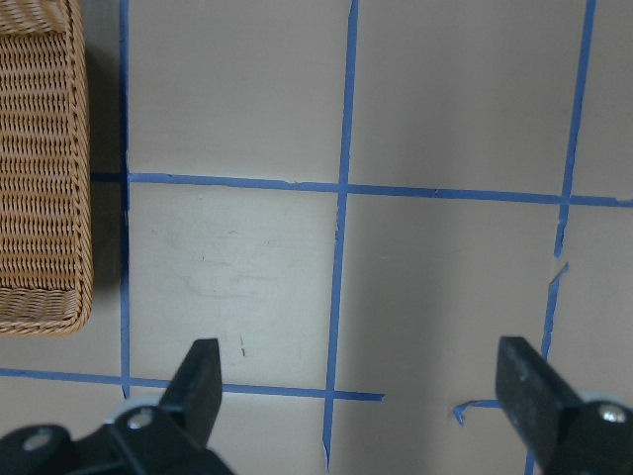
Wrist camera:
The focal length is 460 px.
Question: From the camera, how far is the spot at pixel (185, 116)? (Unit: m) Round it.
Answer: 0.49 m

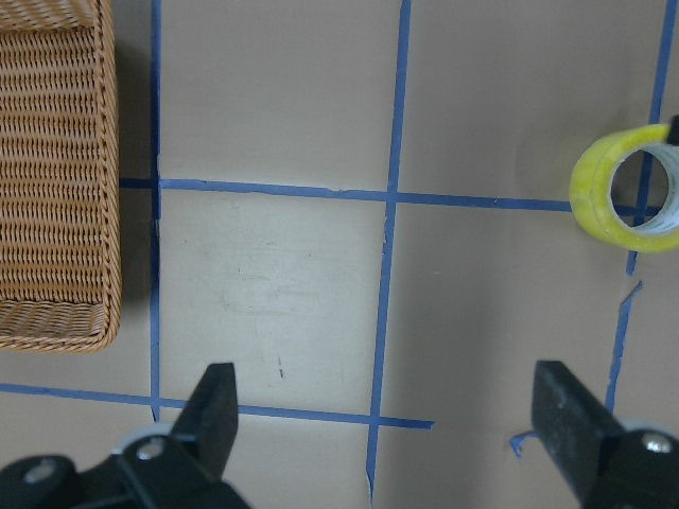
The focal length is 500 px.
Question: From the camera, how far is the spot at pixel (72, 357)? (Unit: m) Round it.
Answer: 0.53 m

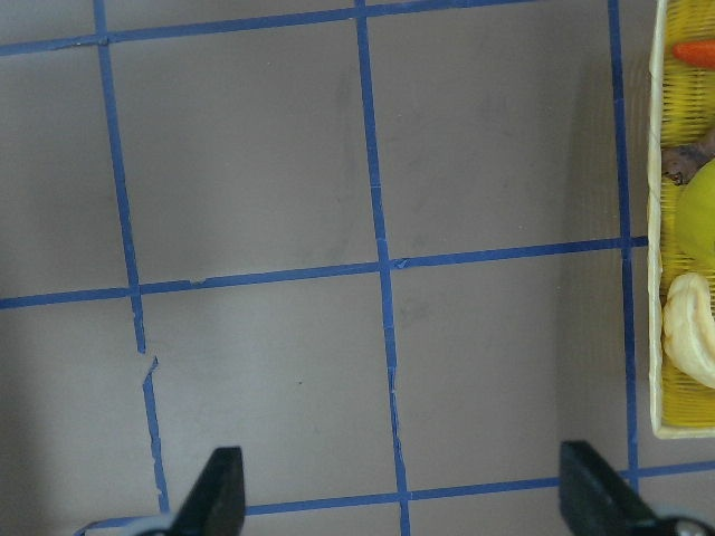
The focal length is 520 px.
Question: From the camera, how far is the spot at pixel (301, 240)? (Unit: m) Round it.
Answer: 0.50 m

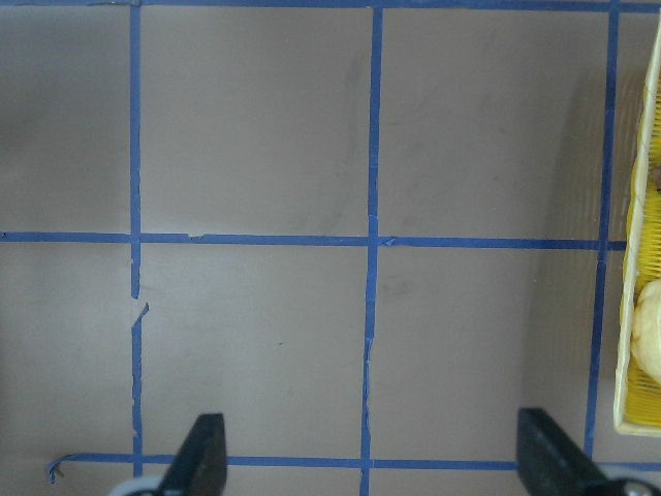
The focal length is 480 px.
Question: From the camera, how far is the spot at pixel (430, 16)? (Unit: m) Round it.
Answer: 0.47 m

